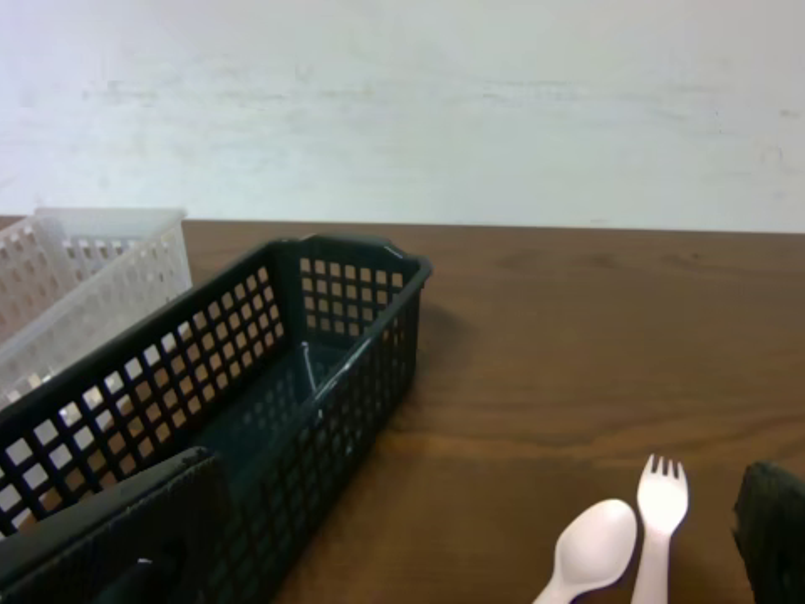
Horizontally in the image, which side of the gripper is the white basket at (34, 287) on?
left
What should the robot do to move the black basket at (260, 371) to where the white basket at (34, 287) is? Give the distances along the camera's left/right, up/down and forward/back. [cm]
16.5 cm left, 5.9 cm up and 0.3 cm forward
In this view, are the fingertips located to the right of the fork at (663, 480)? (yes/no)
no
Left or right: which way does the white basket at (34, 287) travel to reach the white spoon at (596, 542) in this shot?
right
